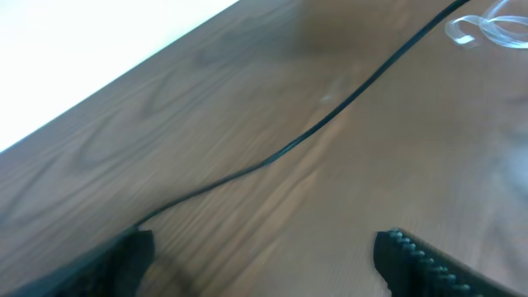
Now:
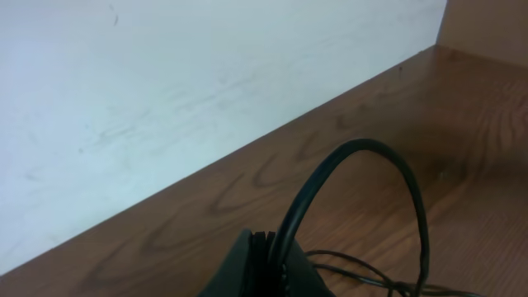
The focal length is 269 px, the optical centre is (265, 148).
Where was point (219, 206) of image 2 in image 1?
[14, 217]
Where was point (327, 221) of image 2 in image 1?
[189, 193]
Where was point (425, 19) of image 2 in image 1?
out of view
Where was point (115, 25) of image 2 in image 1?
out of view
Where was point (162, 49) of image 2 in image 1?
out of view
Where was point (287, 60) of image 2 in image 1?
out of view
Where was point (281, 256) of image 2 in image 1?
on the gripper
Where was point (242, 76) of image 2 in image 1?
out of view
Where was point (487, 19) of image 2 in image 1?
out of view
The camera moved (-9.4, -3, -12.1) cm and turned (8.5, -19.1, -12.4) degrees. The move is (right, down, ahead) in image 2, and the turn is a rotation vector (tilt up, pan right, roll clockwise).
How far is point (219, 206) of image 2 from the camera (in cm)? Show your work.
Match in image 1: (14, 217)
Lens distortion: small
Without the rotation = (14, 217) rotated by (-8.5, 19.1, 12.4) degrees = (130, 204)
Shift in x = 130 - 219 = -89 px
Pixels from centre = 130 - 265 = -135 px
Depth = (focal length * move right - pixels from centre * move ahead) / shift = (269 * (-9.4) - (-135) * (-12.1)) / (-89) = (-2528.6 - 1633.5) / (-89) = -4162.1 / (-89) = 46.8 cm
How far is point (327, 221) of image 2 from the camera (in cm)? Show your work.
Match in image 1: (189, 193)
Lens distortion: small
Without the rotation = (189, 193) rotated by (-8.5, 19.1, 12.4) degrees = (267, 225)
Shift in x = 267 - 327 = -60 px
Pixels from centre = 267 - 265 = 2 px
Depth = (focal length * move right - pixels from centre * move ahead) / shift = (269 * (-9.4) - 2 * (-12.1)) / (-60) = (-2528.6 - (-24.2)) / (-60) = -2504.4 / (-60) = 41.7 cm
